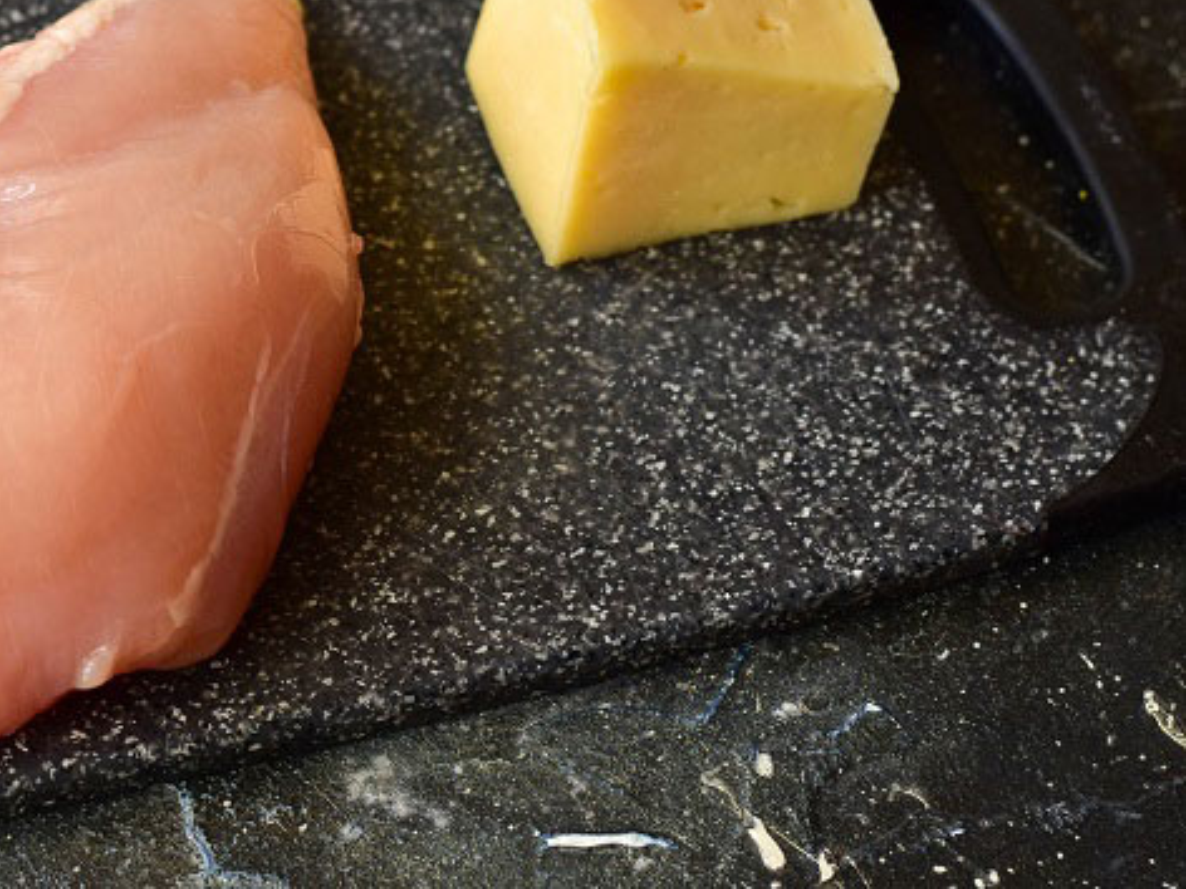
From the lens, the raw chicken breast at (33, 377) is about 0.54 m away.
